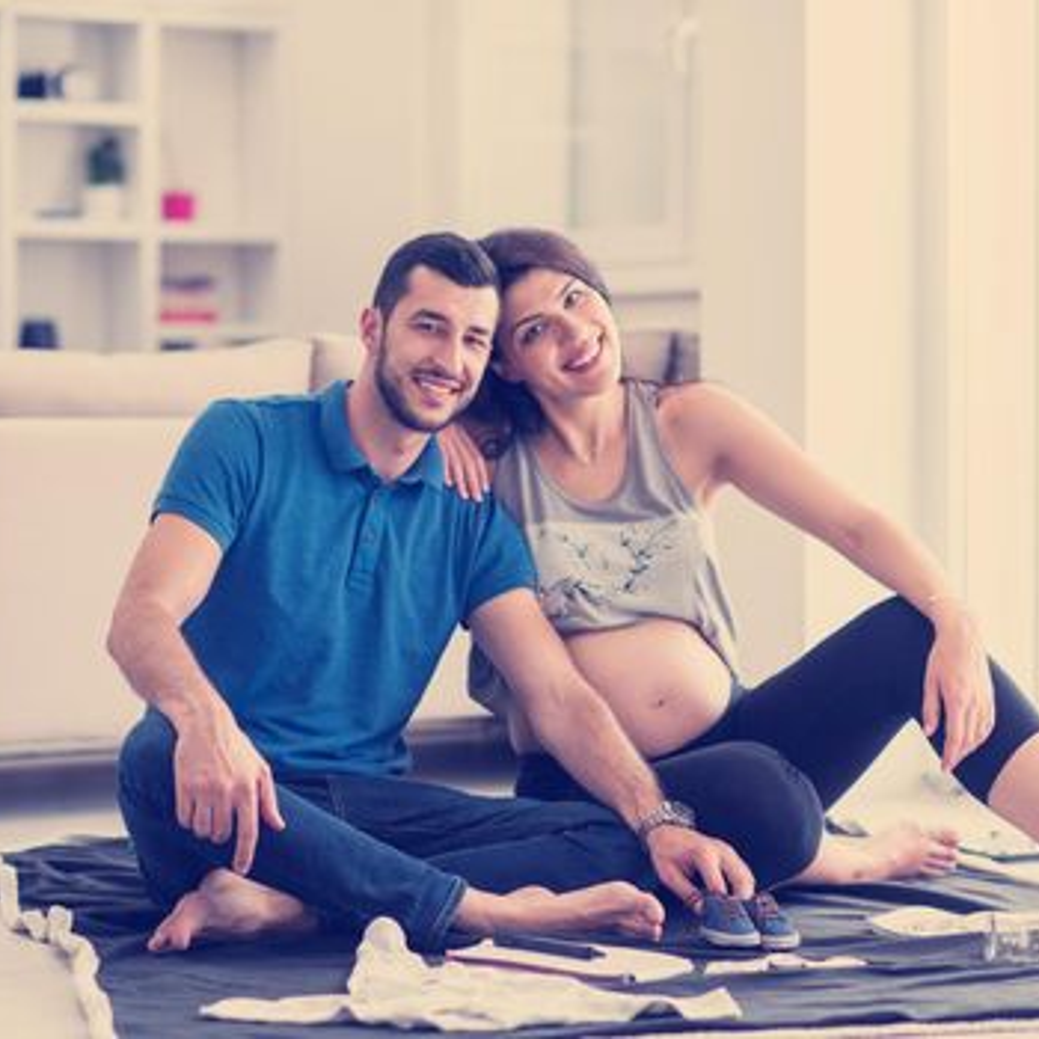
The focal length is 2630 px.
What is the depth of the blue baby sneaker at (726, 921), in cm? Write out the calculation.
Edges: (698, 931), (759, 931)
True span parallel to the image plane ≈ 6.9 cm
Apparent span = 759 - 698 = 61 px
Distance from the camera = focal length * true span / apparent span = 2630 * 6.9 / 61 = 297.5 cm
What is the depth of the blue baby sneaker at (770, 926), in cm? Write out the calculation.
Edges: (762, 892), (784, 952)
True span parallel to the image plane ≈ 7.3 cm
Apparent span = sqrt((784 - 762)^2 + (952 - 892)^2) = 64 px
Distance from the camera = focal length * true span / apparent span = 2630 * 7.3 / 64 = 300.0 cm
